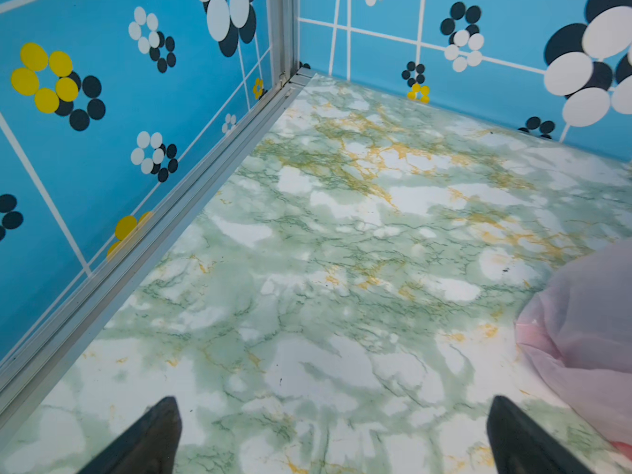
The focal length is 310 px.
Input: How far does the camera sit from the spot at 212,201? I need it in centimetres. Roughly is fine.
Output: 35
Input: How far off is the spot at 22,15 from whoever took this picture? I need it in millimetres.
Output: 218
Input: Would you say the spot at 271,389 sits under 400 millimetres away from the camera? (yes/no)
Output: Yes.
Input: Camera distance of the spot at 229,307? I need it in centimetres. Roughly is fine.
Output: 28
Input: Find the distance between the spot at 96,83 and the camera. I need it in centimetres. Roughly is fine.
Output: 28
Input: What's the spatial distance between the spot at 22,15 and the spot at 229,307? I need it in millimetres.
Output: 240
